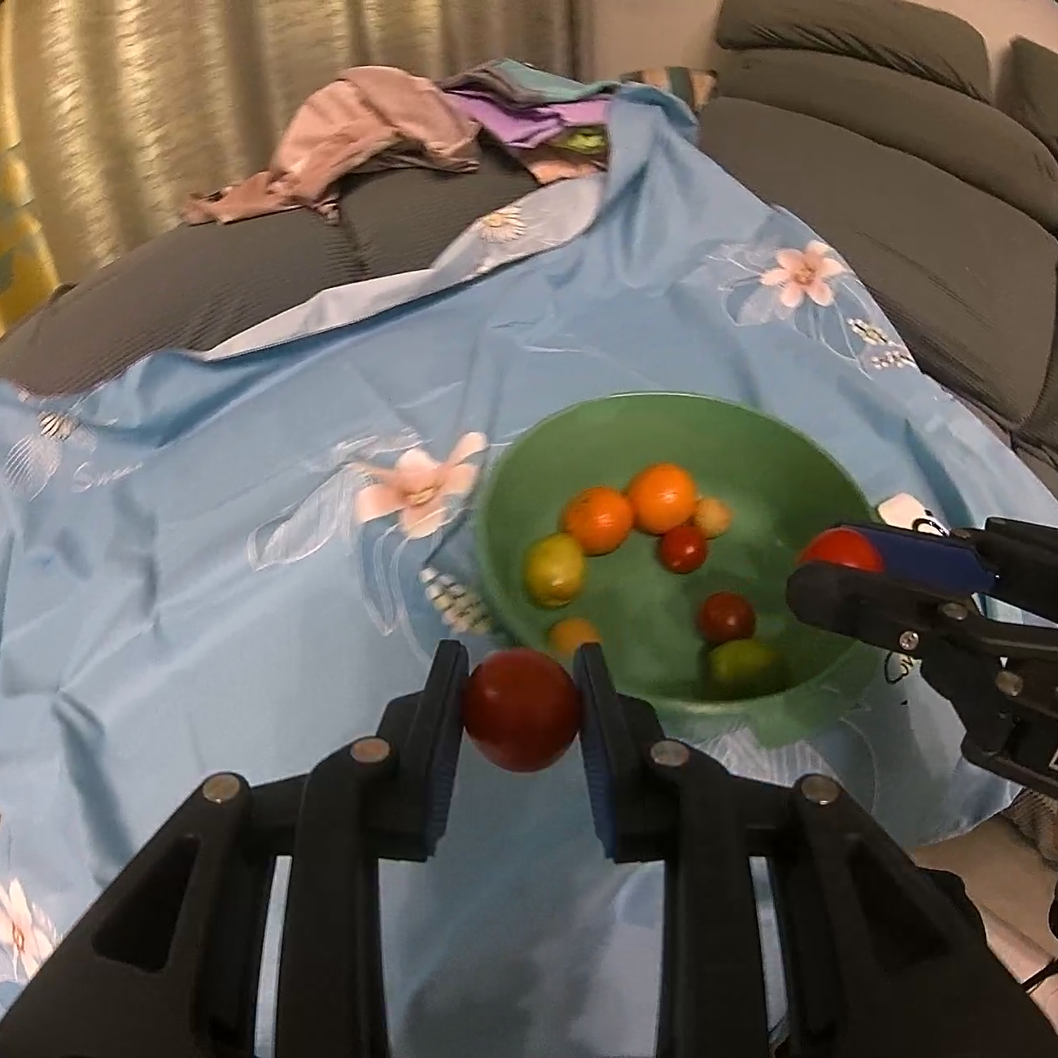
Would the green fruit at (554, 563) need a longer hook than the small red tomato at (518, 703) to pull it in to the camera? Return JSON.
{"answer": "yes"}
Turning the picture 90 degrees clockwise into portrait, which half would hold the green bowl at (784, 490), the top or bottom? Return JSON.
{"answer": "bottom"}
